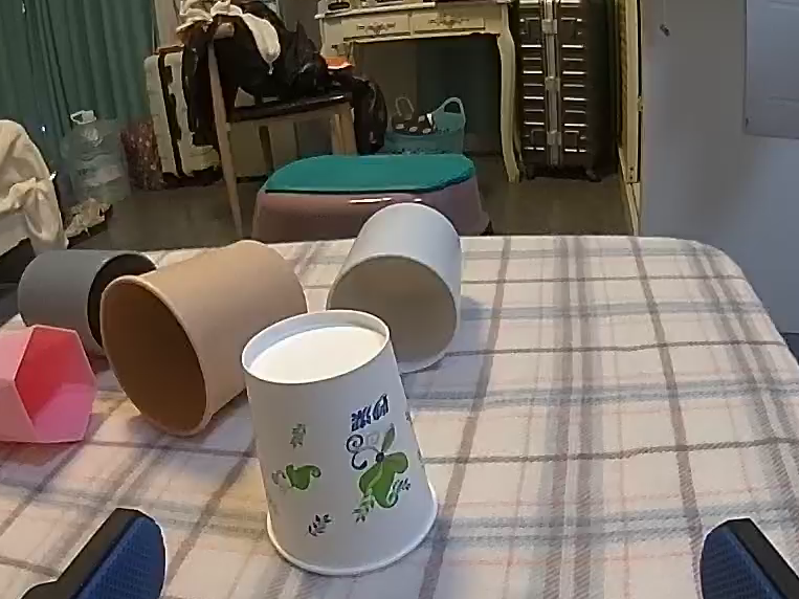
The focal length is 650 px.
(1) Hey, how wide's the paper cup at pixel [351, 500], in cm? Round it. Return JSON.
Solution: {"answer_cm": 6}
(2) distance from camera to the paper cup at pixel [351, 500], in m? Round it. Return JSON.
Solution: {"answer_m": 0.22}
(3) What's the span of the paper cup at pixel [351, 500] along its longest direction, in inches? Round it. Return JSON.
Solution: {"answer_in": 4}
